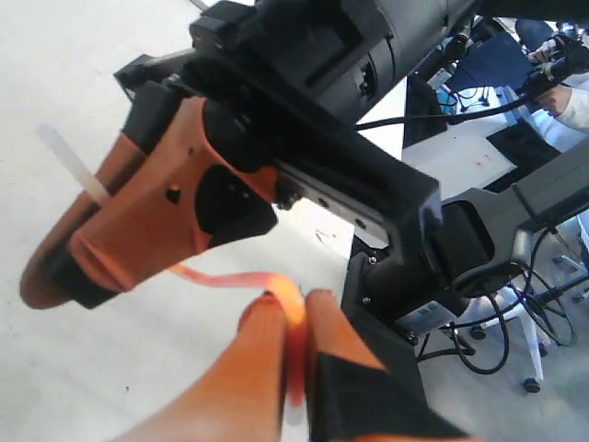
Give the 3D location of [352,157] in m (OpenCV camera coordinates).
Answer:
(0.017, -0.013, 0.132)

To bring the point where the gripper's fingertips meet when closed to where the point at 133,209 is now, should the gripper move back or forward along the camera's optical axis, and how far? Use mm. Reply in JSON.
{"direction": "forward", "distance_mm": 32}

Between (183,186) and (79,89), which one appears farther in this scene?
(79,89)

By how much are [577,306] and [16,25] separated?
2280mm

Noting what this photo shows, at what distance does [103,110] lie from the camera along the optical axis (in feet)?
1.394

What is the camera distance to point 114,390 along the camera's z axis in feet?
0.940

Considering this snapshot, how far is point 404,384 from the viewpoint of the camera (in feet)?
1.425

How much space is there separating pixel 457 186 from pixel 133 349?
1.003m

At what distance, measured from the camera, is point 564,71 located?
96.3 cm

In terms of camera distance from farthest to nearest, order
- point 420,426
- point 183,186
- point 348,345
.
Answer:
point 183,186 > point 348,345 > point 420,426

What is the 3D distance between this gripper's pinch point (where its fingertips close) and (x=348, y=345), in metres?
0.034

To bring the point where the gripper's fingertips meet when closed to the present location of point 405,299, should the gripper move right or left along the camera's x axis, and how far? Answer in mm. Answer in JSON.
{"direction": "right", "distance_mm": 104}

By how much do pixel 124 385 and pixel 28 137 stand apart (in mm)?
206

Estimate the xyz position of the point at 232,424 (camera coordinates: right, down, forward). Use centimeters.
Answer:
(-0.8, 3.0, 6.1)

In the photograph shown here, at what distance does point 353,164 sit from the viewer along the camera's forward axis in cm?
13.2

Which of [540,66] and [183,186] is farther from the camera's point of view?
[540,66]

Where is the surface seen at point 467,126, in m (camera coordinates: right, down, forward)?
(0.433, -0.182, 1.135)

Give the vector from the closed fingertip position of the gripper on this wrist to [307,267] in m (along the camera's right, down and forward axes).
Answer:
(0.013, 0.037, 0.339)

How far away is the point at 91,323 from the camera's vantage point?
0.303m

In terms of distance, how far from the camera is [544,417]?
144.8cm

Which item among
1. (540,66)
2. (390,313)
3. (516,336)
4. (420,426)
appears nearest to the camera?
(420,426)

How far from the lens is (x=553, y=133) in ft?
3.451

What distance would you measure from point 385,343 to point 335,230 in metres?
0.138

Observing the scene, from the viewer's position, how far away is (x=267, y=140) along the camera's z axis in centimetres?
14.6

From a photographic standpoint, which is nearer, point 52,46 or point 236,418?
point 236,418

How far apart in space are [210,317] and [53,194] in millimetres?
150

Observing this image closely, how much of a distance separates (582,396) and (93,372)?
6.318 feet
